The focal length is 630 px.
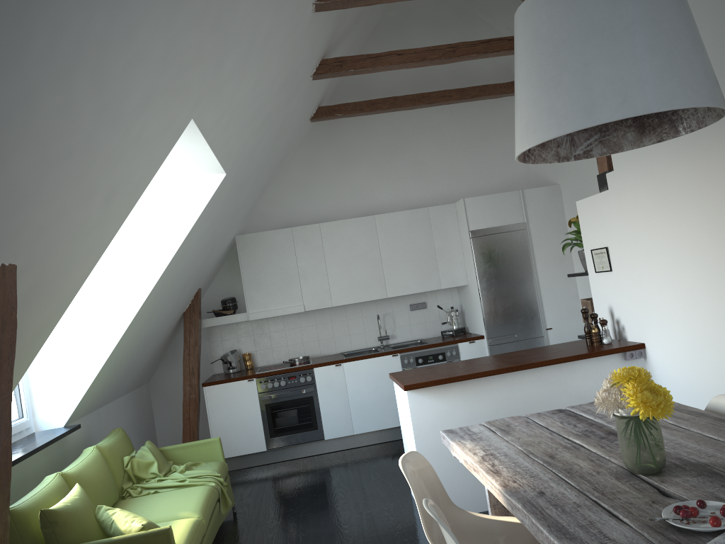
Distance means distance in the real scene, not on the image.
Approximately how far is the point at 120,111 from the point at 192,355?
14.1 feet

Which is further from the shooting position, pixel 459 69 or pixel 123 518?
pixel 459 69

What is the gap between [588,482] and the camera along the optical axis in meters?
2.19

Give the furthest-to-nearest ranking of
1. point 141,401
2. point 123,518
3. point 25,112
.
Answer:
point 141,401, point 123,518, point 25,112

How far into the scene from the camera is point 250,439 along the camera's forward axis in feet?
20.6

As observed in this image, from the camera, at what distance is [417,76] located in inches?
290

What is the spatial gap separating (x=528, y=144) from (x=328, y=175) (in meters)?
5.24

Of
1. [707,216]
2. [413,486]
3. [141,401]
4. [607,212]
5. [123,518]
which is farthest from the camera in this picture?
[141,401]

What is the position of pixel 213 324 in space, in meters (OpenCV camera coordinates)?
(-1.56, 0.55, 6.59)

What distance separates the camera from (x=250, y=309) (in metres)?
6.61

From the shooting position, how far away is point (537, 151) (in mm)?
2472

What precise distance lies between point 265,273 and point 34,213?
14.5 ft

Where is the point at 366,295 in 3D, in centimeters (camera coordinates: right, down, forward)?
(4, 25, 673)

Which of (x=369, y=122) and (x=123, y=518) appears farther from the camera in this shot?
(x=369, y=122)

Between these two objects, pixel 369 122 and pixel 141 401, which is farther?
pixel 369 122

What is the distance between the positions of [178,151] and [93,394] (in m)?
2.12

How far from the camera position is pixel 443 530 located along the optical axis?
211 cm

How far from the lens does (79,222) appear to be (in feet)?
8.73

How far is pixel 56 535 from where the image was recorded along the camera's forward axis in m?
2.96

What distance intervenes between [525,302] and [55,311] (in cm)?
478

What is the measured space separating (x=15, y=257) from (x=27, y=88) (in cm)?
77

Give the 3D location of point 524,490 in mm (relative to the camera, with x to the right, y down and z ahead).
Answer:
(570, 769, 2212)

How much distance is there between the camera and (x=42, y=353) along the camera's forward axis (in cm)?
448
